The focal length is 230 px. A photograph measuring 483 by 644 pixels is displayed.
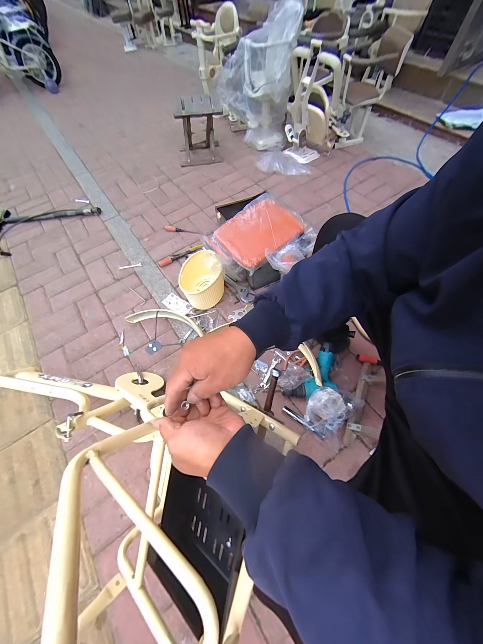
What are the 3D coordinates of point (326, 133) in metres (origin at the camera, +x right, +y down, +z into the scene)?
(0.515, -1.149, 1.393)

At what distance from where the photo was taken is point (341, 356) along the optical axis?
0.84 m

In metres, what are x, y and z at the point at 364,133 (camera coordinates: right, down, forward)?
(0.762, -1.169, 1.415)

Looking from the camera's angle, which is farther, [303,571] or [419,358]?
[419,358]

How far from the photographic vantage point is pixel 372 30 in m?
1.14

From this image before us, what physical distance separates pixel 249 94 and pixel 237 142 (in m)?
0.34

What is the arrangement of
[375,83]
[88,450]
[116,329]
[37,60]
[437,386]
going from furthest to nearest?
[37,60], [375,83], [116,329], [88,450], [437,386]

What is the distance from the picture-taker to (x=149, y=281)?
1073 mm

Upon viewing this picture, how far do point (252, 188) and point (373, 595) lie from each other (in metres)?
1.56

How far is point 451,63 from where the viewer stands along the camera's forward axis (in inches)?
53.18

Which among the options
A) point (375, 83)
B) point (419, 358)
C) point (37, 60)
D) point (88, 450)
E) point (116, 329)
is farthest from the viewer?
point (37, 60)

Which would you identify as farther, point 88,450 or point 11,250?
point 11,250

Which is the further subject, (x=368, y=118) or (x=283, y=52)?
(x=368, y=118)

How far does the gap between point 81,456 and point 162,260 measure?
0.99 m

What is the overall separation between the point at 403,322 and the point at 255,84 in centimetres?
163.3

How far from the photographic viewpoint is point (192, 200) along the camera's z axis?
4.355ft

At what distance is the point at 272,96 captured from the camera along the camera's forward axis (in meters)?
1.29

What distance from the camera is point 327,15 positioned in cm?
101.6

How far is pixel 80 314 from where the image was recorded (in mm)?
979

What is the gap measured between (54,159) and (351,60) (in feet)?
6.08

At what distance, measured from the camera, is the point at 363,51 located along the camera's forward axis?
120.1 centimetres

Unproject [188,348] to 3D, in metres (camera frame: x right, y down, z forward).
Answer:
(-0.067, 0.033, 0.288)

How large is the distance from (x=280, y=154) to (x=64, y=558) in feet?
5.83
